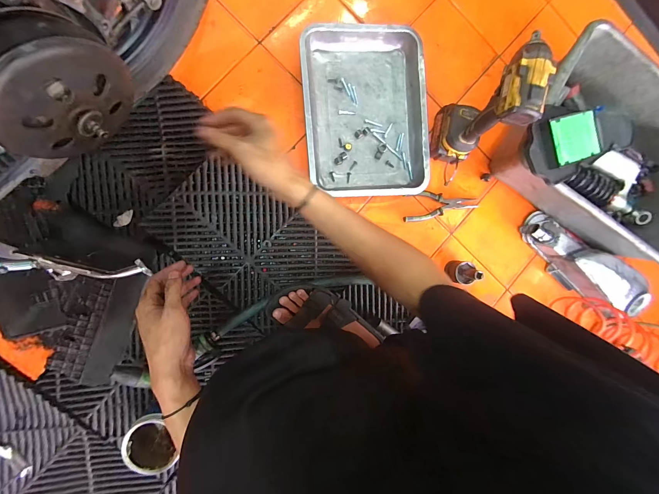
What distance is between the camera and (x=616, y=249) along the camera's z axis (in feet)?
2.058

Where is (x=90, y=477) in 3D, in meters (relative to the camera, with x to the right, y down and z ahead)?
(-0.469, 0.451, 0.543)

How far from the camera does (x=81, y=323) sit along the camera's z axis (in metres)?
0.531

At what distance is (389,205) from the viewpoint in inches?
25.12

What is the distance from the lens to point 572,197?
1.758 feet

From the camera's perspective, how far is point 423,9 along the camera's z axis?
0.636 metres

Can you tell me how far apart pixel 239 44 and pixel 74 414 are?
80.6 cm

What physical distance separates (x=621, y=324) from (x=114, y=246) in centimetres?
108.3

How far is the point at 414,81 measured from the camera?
1.962ft

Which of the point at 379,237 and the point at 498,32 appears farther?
the point at 498,32

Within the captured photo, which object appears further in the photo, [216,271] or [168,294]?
[216,271]

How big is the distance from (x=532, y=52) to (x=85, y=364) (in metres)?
0.929

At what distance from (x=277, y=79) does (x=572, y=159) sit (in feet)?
1.943

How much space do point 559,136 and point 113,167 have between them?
0.837 m

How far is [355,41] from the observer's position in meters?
0.596

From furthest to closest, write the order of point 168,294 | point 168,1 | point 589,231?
point 589,231
point 168,1
point 168,294

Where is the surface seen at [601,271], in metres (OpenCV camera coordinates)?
(0.603, 0.053, 0.616)

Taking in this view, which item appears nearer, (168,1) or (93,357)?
(168,1)

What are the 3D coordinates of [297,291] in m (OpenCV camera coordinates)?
(-0.067, 0.091, 0.572)

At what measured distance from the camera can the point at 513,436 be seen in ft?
0.989

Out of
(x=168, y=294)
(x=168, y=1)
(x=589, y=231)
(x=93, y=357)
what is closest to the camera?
(x=168, y=294)

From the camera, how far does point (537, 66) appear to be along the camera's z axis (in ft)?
1.307

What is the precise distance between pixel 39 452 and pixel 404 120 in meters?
0.992
